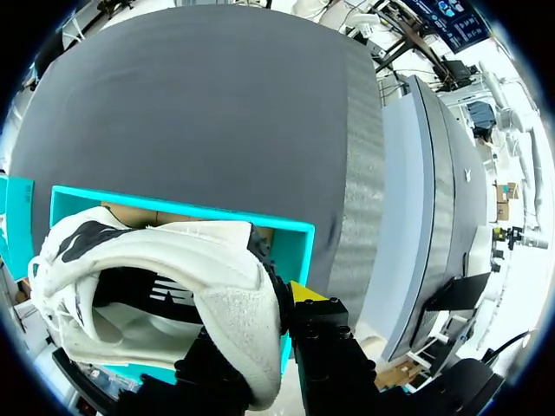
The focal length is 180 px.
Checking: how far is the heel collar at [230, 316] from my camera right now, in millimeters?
63 mm.
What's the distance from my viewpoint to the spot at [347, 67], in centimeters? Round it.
37 cm.
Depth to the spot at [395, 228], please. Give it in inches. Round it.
25 in.
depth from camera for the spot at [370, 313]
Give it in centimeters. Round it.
66 cm.
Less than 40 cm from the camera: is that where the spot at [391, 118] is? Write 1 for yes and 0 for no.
0
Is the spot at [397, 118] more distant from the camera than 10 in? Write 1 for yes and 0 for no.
1
